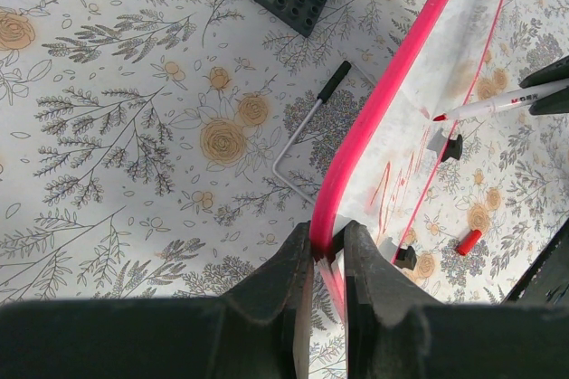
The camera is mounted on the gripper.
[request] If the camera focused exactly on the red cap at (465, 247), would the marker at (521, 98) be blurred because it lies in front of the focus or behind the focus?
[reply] in front of the focus
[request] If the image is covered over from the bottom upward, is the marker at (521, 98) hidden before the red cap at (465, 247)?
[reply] no
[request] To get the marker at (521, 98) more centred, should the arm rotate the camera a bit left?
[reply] no
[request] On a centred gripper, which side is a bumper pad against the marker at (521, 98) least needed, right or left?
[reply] left
